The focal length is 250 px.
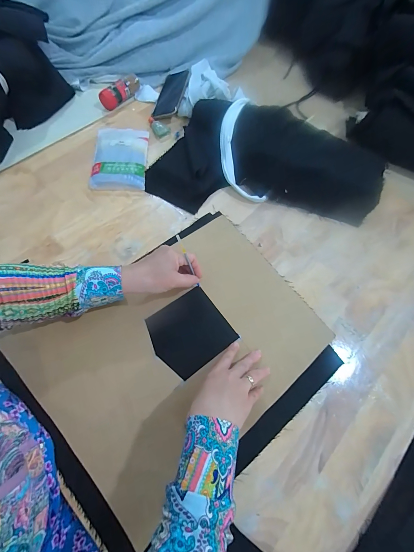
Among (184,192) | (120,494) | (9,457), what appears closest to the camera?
(9,457)

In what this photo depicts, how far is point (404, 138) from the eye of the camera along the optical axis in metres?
0.539

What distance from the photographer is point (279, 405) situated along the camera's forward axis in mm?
380

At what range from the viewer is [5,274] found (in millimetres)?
324

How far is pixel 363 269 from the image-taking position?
1.577ft

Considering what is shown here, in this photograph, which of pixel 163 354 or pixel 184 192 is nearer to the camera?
pixel 163 354

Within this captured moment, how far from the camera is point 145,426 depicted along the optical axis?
13.99 inches

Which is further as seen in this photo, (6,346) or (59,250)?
(59,250)

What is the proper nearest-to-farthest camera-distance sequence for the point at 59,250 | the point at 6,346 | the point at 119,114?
1. the point at 6,346
2. the point at 59,250
3. the point at 119,114

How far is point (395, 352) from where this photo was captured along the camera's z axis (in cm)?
42.4

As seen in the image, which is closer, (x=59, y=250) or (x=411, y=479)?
(x=411, y=479)

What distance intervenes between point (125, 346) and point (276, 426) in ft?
0.850

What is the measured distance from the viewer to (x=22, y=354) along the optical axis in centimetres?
39.1

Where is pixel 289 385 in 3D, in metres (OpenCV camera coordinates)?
(0.127, 0.167, 0.389)

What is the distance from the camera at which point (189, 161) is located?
0.548 metres

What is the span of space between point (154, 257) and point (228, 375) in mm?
196

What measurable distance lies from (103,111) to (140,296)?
50.9 centimetres

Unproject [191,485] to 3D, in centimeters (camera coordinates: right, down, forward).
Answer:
(-1.4, 19.3, 23.4)

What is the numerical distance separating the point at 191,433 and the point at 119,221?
39.7cm

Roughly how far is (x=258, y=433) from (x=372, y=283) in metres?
0.332

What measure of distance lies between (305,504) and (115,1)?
41.91 inches

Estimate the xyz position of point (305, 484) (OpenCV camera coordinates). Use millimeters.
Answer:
(132, 281, 342)

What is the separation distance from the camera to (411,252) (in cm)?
49.8
